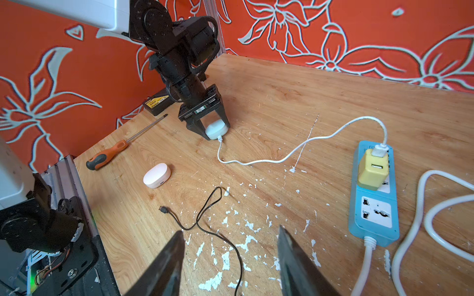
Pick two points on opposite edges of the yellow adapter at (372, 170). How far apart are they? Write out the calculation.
Actual size ≈ 4.9 cm
Edges: (367, 189), (377, 156)
Size in pixels = √((377 - 367)² + (189 - 156)²) = 34 px
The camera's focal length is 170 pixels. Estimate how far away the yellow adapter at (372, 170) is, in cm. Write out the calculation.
Depth = focal length × actual size / size in pixels = 170 × 4.9 / 34 = 24.5 cm
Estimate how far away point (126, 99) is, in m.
0.621
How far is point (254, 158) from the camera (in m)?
0.381
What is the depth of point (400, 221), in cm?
25.1
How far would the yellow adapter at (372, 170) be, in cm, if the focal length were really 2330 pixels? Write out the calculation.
Depth = focal length × actual size / size in pixels = 2330 × 4.9 / 34 = 335.8 cm
